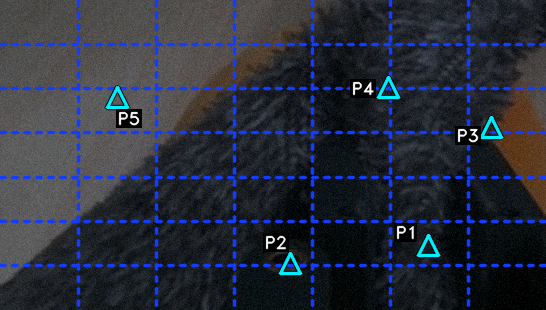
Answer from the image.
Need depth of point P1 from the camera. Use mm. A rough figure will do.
83 mm

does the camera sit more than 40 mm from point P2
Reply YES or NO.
YES

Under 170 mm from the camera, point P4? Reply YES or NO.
YES

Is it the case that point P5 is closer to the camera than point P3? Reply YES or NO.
NO

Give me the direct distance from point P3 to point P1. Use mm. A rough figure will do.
29 mm

